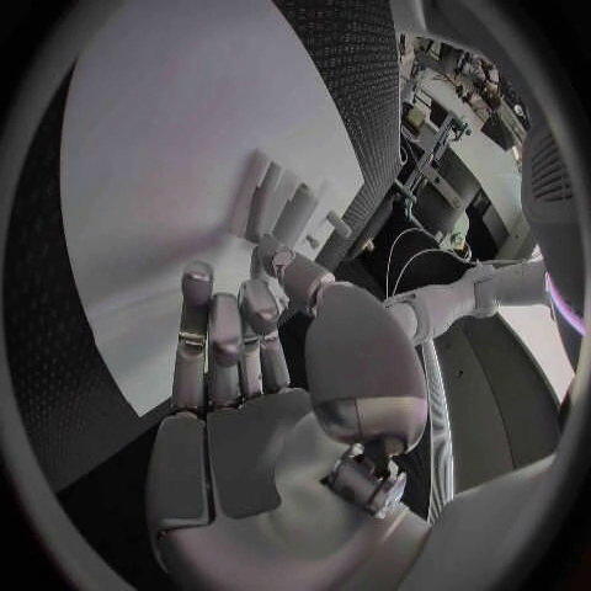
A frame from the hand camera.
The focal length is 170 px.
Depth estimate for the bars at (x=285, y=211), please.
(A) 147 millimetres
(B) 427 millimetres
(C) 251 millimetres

A

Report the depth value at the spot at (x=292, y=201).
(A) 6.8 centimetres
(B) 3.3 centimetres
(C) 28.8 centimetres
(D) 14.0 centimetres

D

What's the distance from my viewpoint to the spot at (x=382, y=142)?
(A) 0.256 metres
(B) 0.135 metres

A

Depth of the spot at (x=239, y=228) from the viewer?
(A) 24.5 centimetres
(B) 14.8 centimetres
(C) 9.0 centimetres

B

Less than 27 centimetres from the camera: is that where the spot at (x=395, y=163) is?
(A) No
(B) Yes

A

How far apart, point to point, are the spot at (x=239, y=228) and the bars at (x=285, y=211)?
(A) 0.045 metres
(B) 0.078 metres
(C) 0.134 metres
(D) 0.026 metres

A

